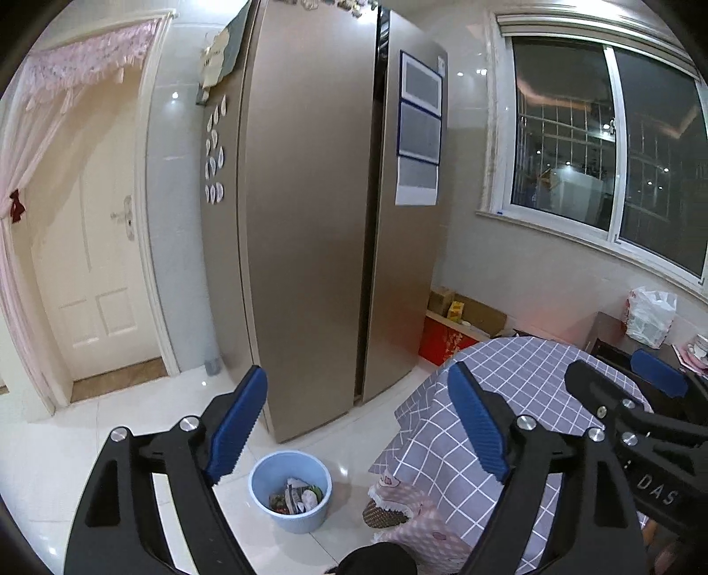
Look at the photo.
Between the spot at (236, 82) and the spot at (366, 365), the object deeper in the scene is the spot at (366, 365).
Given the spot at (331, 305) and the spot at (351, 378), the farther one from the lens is the spot at (351, 378).
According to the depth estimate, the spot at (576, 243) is 998 millimetres from the camera.
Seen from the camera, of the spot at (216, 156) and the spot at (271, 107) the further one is the spot at (216, 156).
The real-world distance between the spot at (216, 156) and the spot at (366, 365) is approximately 1021 millimetres.
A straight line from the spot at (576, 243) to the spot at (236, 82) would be 1541 millimetres long.
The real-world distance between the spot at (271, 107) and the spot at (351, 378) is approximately 1030 millimetres.
